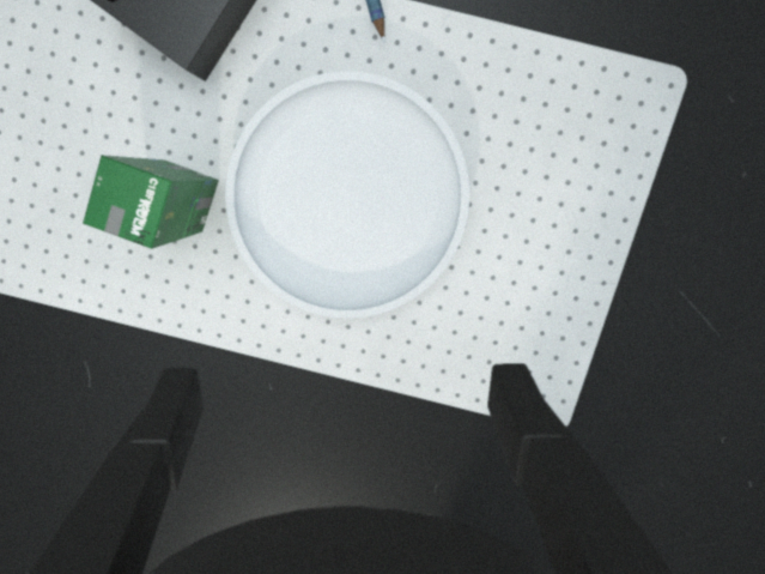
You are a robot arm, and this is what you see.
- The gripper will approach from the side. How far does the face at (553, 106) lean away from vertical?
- 90 degrees
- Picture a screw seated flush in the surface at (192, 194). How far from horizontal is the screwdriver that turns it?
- 0 degrees
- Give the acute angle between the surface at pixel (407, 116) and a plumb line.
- 56 degrees
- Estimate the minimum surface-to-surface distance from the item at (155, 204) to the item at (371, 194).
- 1 cm
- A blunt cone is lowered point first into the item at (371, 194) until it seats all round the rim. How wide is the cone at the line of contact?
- 14 cm
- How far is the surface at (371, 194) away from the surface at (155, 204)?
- 14 cm
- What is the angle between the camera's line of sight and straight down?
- 11 degrees
